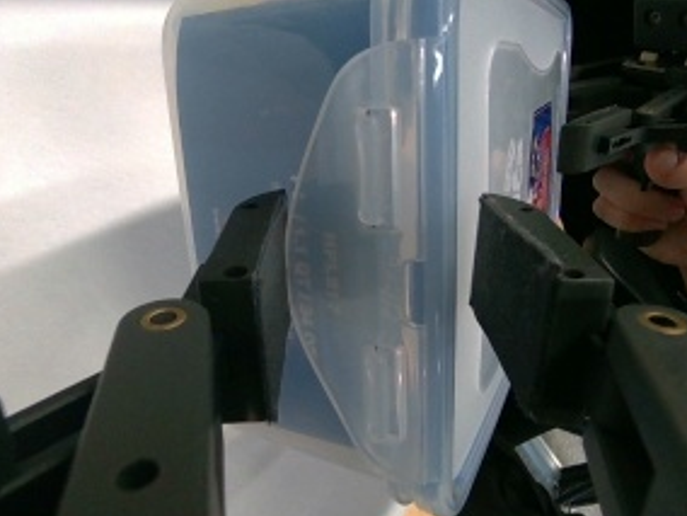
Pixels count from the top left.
larger camera distance the point at (61, 122) or the point at (388, 219): The point at (61, 122).
larger camera distance the point at (30, 18) or the point at (339, 180): The point at (30, 18).
larger camera distance the point at (83, 483) or the point at (514, 301): The point at (514, 301).
depth at the point at (555, 333): 3.2 inches.
estimated 3D distance, the point at (61, 122) to the point at (514, 301): 5.9 inches.
measured distance the point at (555, 333) to the point at (30, 18): 7.6 inches.
